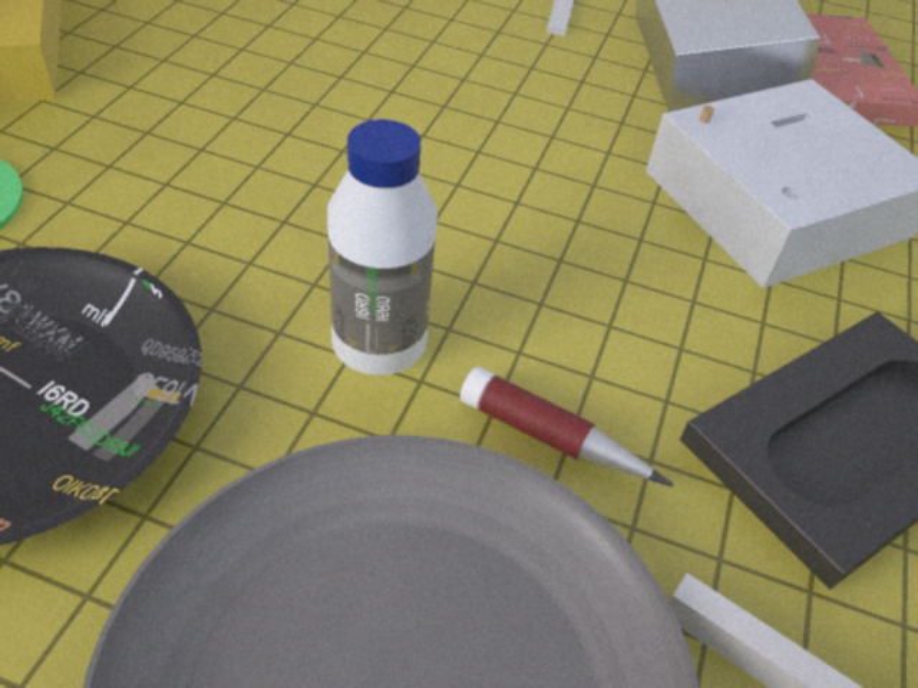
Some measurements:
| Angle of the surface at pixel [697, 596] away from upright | 90 deg |
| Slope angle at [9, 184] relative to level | 0 deg |
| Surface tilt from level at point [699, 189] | 90 deg |
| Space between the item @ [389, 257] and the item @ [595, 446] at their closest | 31 mm |
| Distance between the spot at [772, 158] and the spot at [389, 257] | 260 mm |
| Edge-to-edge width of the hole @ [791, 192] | 11 mm |
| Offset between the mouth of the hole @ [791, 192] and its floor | 4 mm |
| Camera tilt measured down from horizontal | 47 deg |
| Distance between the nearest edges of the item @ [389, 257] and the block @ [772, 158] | 191 mm |
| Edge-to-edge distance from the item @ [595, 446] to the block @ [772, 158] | 157 mm |
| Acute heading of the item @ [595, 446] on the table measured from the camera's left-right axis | 30 deg |
